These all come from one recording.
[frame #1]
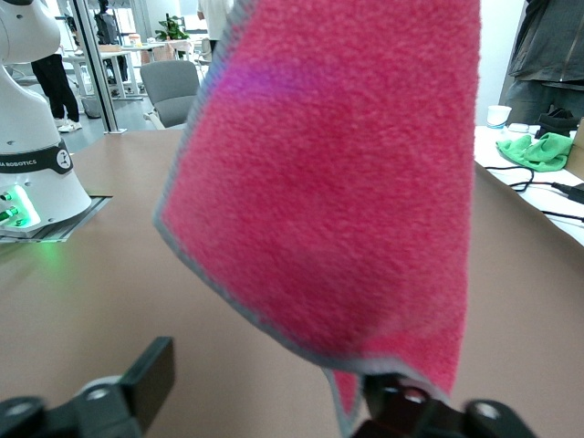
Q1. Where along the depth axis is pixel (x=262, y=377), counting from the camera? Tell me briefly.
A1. Depth: 38.5 centimeters.

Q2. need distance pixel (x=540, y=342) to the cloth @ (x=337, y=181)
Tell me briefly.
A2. Around 45.5 centimeters.

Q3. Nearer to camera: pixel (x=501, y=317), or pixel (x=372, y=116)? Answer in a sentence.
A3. Pixel (x=372, y=116) is the nearer one.

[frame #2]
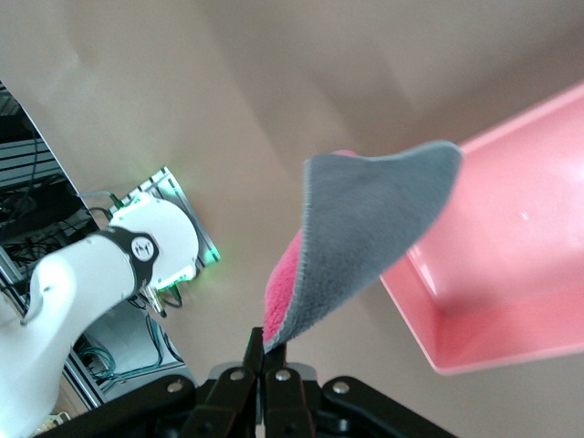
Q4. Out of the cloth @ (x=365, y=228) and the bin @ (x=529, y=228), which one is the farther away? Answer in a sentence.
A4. That's the bin.

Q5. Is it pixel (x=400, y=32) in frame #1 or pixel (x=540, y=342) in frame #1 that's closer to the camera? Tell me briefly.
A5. Pixel (x=400, y=32) in frame #1, by the look of it.

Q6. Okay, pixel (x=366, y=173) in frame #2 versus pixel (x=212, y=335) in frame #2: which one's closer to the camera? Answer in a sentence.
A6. That's pixel (x=366, y=173) in frame #2.

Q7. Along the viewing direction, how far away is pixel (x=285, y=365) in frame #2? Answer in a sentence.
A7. It's roughly 12.9 centimeters from the lens.

